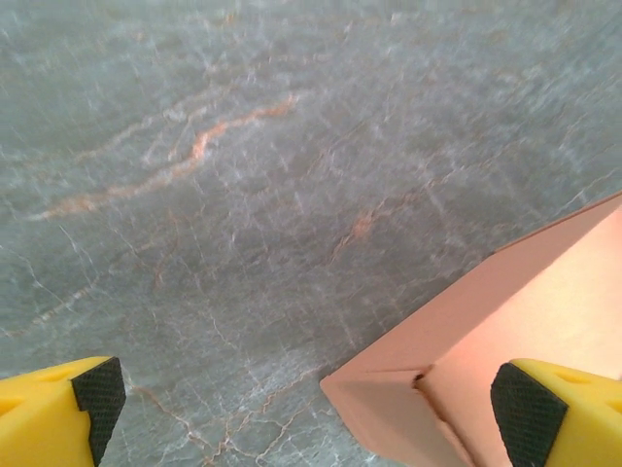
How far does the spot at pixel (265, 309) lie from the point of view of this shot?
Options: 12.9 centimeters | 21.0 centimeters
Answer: 21.0 centimeters
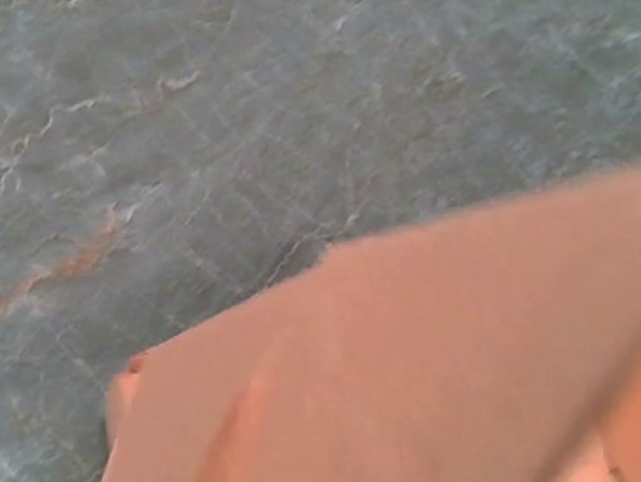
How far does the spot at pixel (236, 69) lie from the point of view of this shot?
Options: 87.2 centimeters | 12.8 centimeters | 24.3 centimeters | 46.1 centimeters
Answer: 24.3 centimeters
